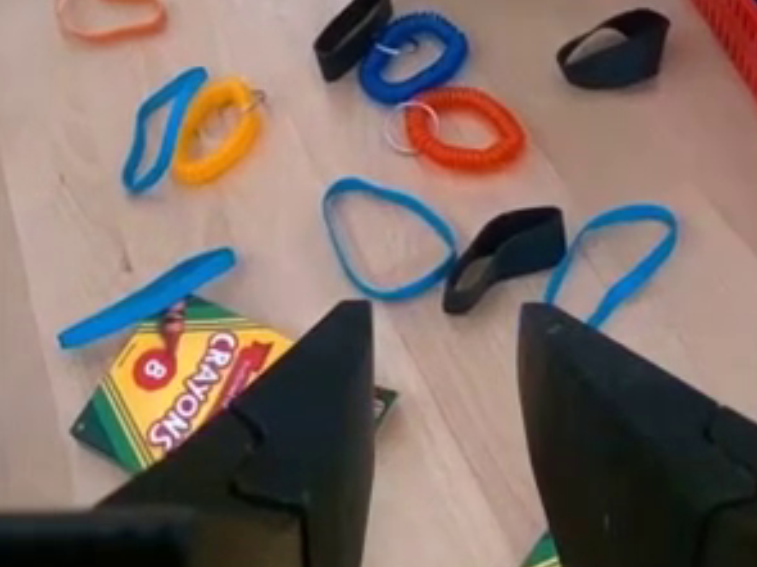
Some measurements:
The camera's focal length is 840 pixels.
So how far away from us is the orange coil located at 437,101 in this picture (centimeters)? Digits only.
39.5
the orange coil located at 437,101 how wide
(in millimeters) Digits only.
52
